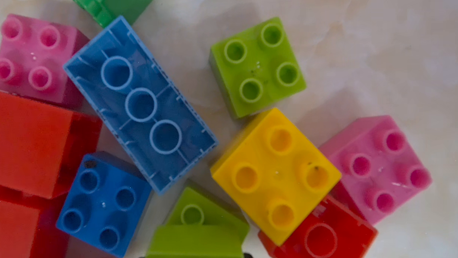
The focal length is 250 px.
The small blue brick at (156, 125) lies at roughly 10.0 centimeters from the camera.
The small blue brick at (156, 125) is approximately 3.1 centimeters in width.
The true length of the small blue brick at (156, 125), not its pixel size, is 6.3 centimeters.
